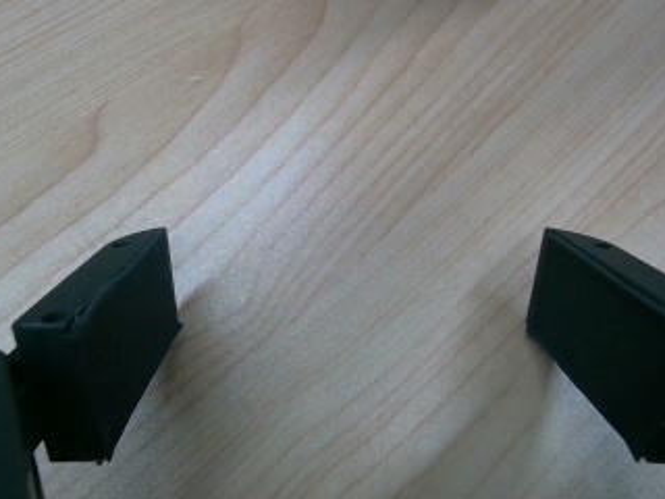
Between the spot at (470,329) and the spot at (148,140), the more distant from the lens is the spot at (148,140).
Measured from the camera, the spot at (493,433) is 9 cm away.
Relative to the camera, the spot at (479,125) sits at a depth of 13 cm.
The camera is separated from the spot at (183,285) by 11 cm.
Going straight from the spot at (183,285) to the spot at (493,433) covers 7 cm.
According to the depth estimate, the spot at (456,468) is 9 cm from the camera.
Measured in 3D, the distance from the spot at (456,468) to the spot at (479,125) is 9 cm.
